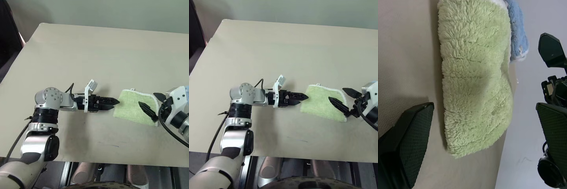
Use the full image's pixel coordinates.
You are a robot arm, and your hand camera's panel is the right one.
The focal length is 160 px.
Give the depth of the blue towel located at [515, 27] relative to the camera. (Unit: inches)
12.4

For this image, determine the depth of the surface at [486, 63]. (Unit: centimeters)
11.3

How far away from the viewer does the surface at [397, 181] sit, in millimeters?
60

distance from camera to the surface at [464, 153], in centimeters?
12.0

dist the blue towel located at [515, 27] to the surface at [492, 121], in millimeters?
249

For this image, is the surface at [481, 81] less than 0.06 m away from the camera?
no

